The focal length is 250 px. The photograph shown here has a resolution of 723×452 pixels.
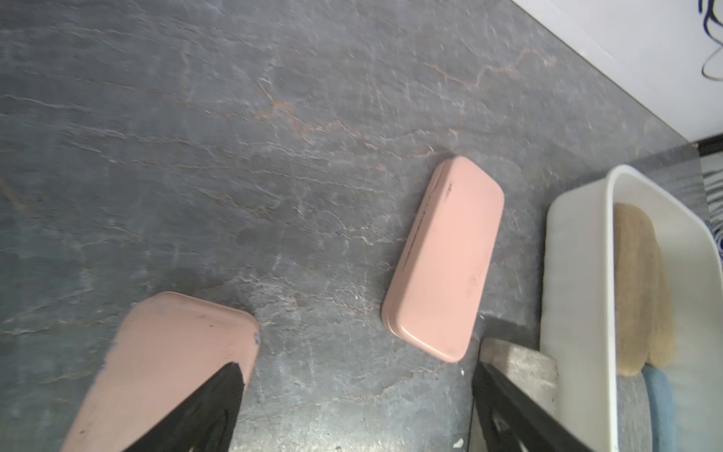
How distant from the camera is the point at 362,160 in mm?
226

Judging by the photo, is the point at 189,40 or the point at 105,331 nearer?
the point at 105,331

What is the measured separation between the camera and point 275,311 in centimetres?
18.0

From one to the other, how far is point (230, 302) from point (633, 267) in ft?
1.163

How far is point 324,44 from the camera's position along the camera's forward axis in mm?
229

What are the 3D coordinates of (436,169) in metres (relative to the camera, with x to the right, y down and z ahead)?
(0.076, -0.055, 0.250)

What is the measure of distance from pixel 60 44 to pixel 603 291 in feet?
1.420

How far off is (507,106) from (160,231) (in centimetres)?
38.1

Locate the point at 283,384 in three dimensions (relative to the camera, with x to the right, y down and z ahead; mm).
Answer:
(-52, 101, 175)

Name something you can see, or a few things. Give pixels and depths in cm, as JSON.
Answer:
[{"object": "pink case", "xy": [168, 364], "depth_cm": 13.0}, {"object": "stone-grey case", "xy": [520, 367], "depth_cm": 21.7}]

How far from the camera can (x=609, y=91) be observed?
432mm

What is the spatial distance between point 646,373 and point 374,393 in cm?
34.6

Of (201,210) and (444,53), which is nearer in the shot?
(201,210)

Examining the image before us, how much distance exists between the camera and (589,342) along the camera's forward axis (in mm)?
219

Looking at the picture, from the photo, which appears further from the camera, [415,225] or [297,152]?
[415,225]

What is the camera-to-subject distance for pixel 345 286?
0.203m

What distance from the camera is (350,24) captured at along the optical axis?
244 mm

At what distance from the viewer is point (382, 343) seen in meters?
0.208
